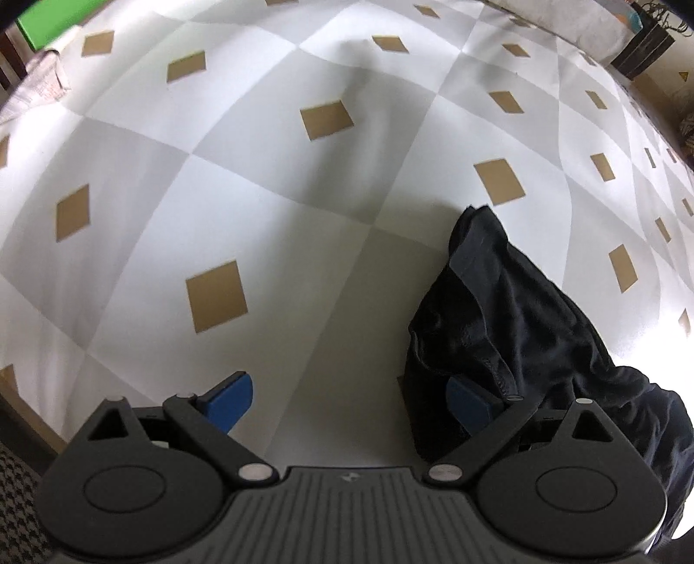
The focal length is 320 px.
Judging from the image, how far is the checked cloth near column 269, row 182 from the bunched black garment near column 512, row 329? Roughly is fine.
That's roughly 22 cm.
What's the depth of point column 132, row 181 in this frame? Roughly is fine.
I'd say 22 cm.
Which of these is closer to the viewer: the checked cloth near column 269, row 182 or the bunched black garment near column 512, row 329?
It looks like the bunched black garment is nearer.
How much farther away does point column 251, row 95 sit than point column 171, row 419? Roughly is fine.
Roughly 18 cm.
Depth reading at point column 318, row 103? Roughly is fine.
Depth: 27 cm.
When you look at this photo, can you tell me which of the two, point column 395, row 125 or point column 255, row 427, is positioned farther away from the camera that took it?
point column 395, row 125
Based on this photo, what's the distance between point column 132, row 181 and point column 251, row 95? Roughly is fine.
Just about 14 cm.
